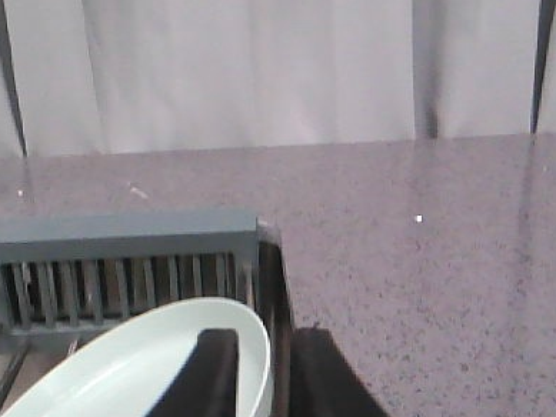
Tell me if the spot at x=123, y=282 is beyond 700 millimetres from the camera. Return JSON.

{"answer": false}

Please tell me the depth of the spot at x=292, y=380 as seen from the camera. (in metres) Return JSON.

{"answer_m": 0.098}

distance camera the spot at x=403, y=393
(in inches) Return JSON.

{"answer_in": 12.9}

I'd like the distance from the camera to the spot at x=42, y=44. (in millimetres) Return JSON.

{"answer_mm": 607}

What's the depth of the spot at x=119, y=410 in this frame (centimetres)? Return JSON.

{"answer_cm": 35.4}

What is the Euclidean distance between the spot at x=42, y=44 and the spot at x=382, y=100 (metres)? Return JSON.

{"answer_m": 0.302}

